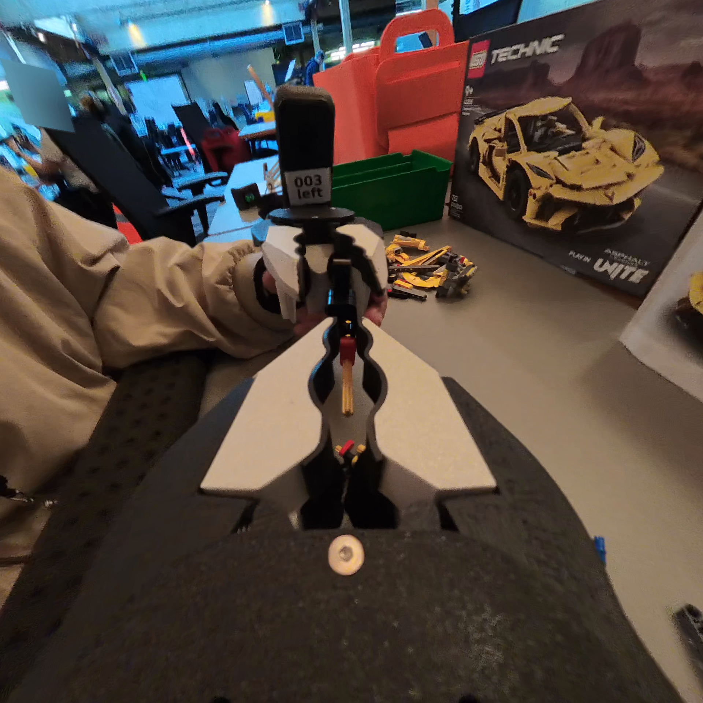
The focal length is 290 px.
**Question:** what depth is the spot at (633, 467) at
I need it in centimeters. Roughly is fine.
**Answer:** About 22 centimeters from the camera.

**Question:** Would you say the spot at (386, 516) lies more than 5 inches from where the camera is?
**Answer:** Yes

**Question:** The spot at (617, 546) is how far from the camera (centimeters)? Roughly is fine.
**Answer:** It's roughly 18 centimeters from the lens.

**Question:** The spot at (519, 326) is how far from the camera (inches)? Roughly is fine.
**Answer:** Approximately 14 inches.

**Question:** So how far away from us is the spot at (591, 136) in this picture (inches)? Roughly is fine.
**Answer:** About 13 inches from the camera.

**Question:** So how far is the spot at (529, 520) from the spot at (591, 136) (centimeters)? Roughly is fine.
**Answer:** I'd say 47 centimeters.

